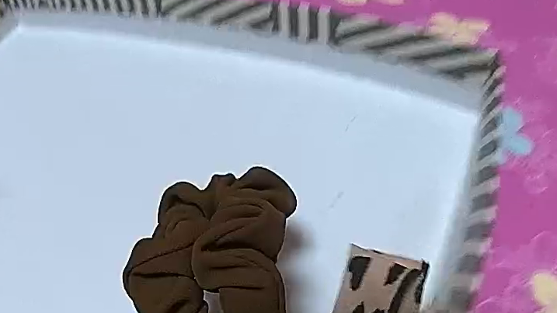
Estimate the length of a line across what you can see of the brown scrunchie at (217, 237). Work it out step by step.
Real size: about 4.3 cm
Opposite edges: (125, 289), (283, 296)
Size in pixels = sqrt((283 - 125)^2 + (296 - 289)^2) = 158 px
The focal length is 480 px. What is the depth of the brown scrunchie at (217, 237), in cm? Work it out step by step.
Distance from the camera = focal length * real size / size in pixels = 480 * 4.3 / 158 = 13.1 cm
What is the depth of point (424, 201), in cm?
17.9
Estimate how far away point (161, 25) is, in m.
0.256
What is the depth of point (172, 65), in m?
0.255
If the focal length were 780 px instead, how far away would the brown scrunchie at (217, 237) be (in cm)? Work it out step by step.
Distance from the camera = focal length * real size / size in pixels = 780 * 4.3 / 158 = 21.2 cm
